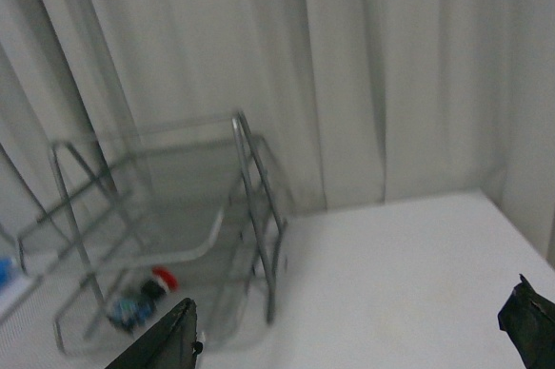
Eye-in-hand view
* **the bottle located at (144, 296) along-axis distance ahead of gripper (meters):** 0.25
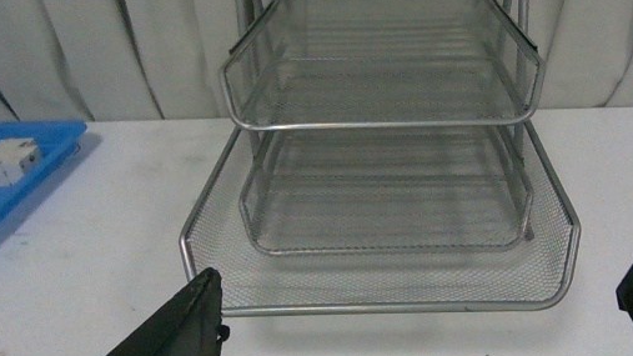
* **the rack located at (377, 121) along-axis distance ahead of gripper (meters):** 0.24
